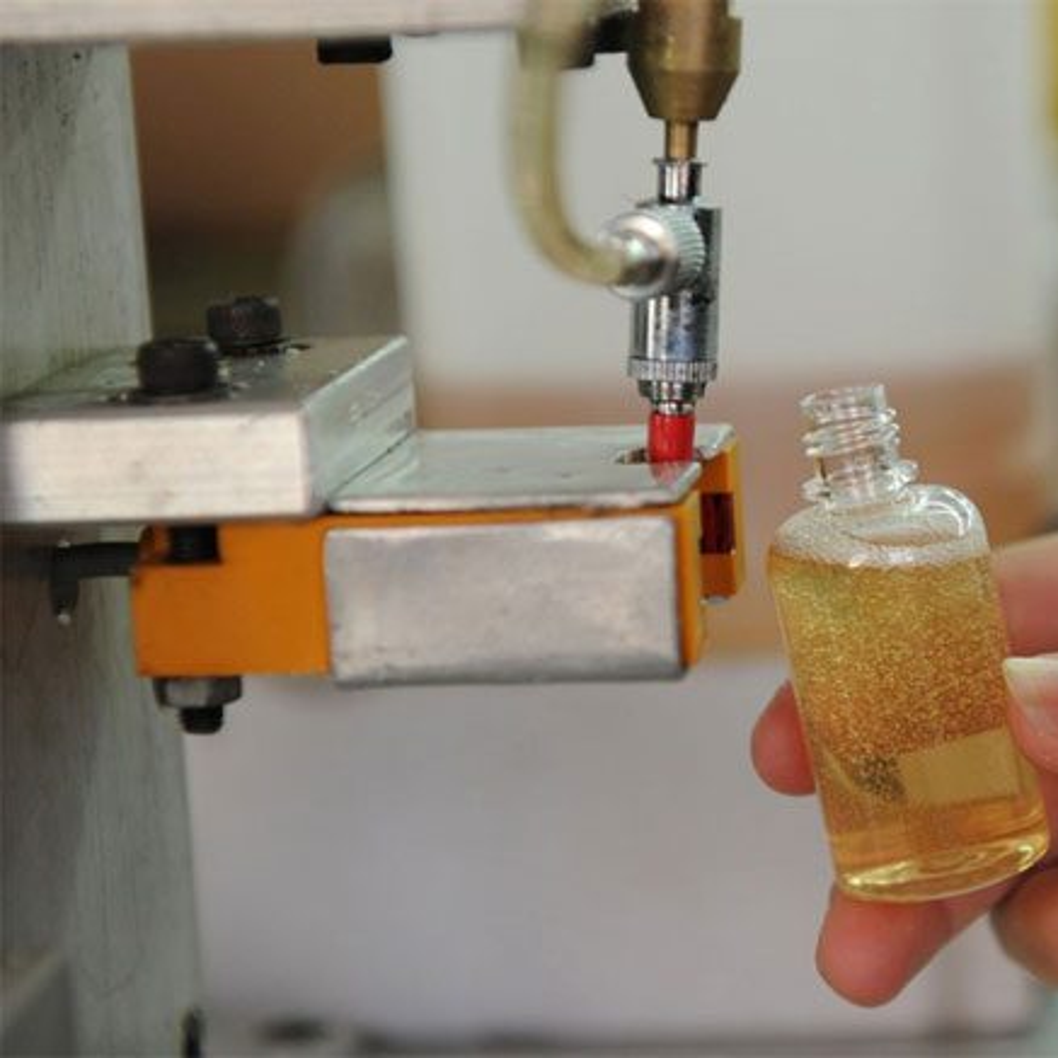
Question: Size comparison between the filling nozzle at <679, 318> and the glass bottle at <901, 667>, please. Which is bigger?
Answer: The glass bottle.

Question: what length is the orange machine part at <291, 582>
[mm]
Answer: Roughly 81 mm.

Question: I'd like to know the width of the glass bottle at <901, 667>. [mm]
Answer: Roughly 33 mm.

Question: The filling nozzle at <679, 318>: how wide in mm?
Answer: Roughly 12 mm.

